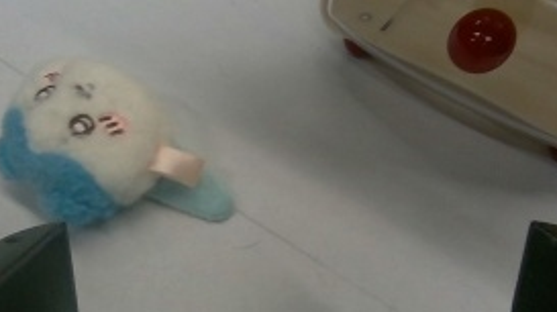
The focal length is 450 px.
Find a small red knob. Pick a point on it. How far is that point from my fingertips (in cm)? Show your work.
Where the fingertips would meet: at (287, 235), depth ≈ 11.2 cm
Small red knob: at (482, 39), depth ≈ 12.1 cm
Ahead = object depth − fingertip depth = 12.1 − 11.2 = 0.9 cm
Right of the fingertips ≈ 5.4 cm
Down from the fingertips ≈ -5.3 cm
Distance = √(ahead² + right² + down²) = √(0.9² + 5.4² + (-5.3)²) = 7.6 cm
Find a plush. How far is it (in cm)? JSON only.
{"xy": [86, 145], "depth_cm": 14.1}
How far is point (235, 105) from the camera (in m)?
0.187
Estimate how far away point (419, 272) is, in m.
0.152
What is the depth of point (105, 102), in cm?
14.6
